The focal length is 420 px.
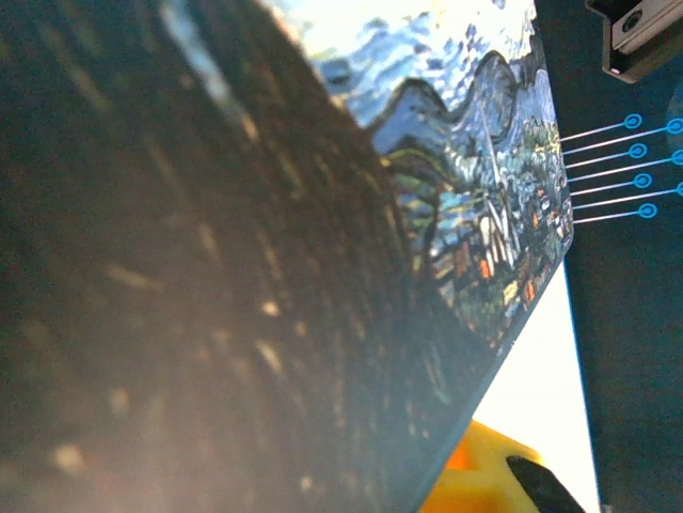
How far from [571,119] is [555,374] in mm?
342

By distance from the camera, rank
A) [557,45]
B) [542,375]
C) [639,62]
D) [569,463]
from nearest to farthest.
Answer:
[639,62] < [542,375] < [569,463] < [557,45]

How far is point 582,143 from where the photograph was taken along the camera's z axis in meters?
0.533

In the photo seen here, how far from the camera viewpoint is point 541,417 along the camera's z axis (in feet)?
1.093

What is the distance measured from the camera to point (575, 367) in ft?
1.533

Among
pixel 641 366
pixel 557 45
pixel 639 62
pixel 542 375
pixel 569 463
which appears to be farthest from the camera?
pixel 557 45

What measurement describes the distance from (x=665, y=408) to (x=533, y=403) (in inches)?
11.66

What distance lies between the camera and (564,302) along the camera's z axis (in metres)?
0.462

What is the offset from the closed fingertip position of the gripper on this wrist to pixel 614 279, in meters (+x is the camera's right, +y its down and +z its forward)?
(0.340, -0.005, 0.422)

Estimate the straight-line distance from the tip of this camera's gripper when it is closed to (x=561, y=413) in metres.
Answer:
0.378

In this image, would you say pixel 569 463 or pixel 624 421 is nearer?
pixel 569 463

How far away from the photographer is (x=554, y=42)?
0.551m

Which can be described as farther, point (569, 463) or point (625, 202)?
point (625, 202)

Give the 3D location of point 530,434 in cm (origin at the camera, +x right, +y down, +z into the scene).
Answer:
(14.1, 13.3, 30.7)

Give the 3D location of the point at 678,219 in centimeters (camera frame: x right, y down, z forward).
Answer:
(39.0, -4.2, 47.6)

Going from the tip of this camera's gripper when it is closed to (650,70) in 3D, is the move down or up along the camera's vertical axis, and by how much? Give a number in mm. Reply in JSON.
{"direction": "up", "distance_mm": 87}

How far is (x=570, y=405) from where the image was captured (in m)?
0.421

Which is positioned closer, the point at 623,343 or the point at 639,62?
the point at 639,62

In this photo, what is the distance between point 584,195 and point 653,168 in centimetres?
7.7

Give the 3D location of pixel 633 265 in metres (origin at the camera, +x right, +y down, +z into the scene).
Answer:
(0.357, 0.012, 0.503)

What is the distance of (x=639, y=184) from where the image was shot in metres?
0.498

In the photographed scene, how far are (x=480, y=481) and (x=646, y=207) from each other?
0.565 metres

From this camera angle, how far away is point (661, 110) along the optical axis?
1.587ft

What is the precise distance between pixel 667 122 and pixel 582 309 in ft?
0.794

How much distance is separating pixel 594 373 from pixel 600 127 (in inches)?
12.32

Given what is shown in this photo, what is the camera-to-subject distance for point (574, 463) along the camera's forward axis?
406mm
